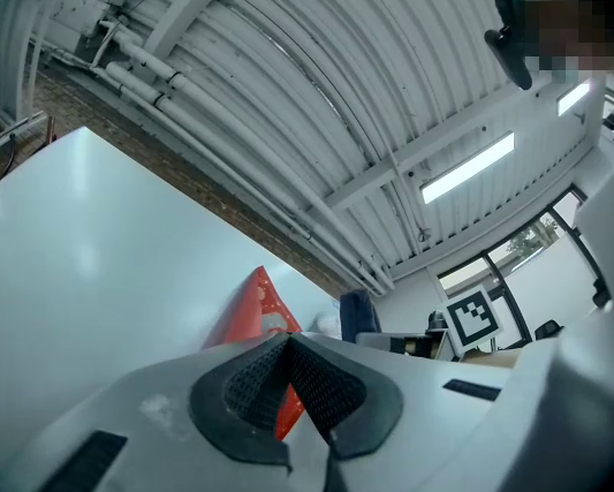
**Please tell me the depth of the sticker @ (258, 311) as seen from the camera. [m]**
Roughly 0.135 meters from the viewpoint.

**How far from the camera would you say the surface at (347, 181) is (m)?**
1.651 meters from the camera.

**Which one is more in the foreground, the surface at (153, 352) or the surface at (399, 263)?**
Closer: the surface at (153, 352)

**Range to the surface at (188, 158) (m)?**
It's about 0.977 meters away.

